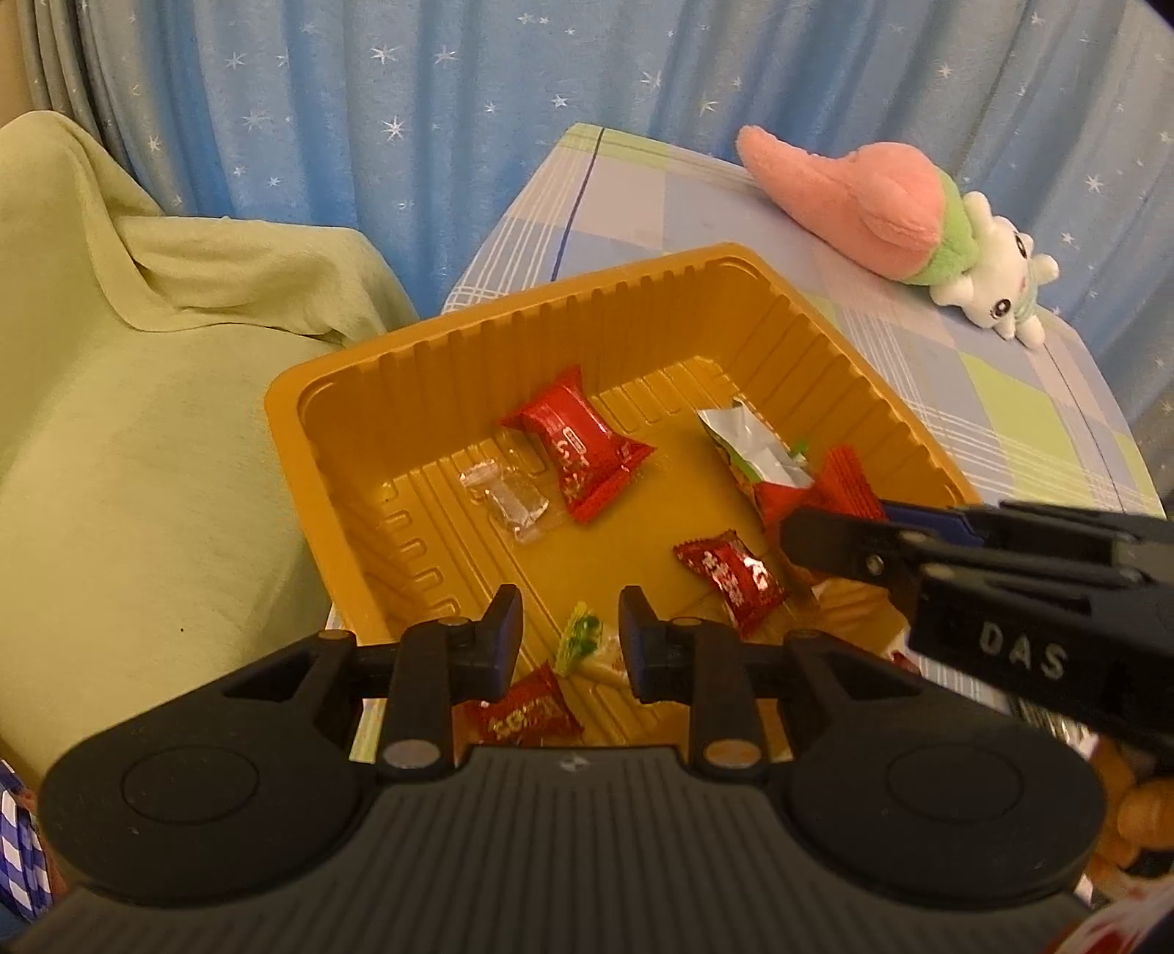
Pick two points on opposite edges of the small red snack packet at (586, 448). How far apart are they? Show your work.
True span ≈ 5.7 cm
Edges: (543, 392), (619, 490)
Span in the image = √((619 − 543)² + (490 − 392)²) = 124 px
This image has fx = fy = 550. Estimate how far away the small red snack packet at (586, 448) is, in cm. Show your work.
Depth = focal length × true span / span in the image = 550 × 5.7 / 124 = 25.3 cm
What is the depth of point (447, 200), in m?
0.72
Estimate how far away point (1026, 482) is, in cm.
33.2
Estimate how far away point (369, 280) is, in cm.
67.4
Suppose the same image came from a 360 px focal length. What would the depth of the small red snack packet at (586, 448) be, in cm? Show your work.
Depth = focal length × true span / span in the image = 360 × 5.7 / 124 = 16.5 cm
